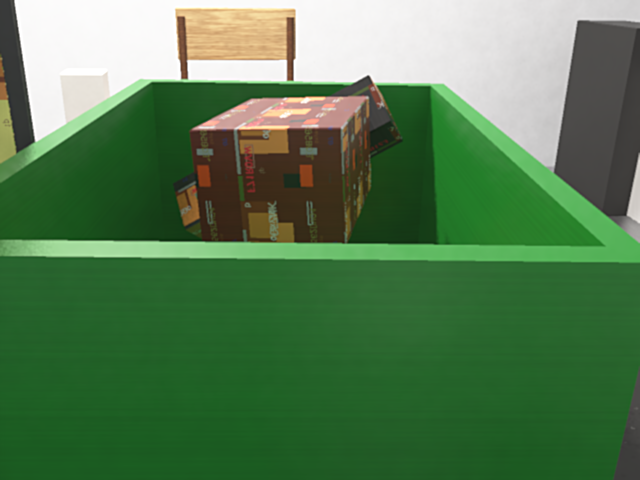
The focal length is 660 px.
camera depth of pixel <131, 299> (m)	0.22
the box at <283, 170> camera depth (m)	0.35
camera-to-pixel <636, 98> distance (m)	2.69
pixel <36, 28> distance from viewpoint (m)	2.93
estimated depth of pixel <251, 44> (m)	2.34
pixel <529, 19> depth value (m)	3.31
